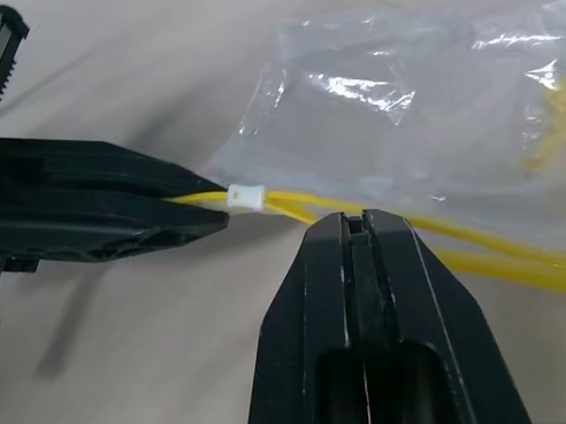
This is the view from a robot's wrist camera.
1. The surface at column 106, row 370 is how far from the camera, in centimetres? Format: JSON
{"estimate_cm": 16}
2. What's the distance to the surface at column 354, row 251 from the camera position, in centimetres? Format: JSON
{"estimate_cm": 8}
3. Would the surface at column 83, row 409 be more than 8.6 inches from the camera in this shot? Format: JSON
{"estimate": false}
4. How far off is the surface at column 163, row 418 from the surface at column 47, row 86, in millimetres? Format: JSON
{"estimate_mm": 201}
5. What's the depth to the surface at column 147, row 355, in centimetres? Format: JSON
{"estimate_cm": 16}
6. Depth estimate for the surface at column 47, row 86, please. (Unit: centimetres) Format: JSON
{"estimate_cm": 26}
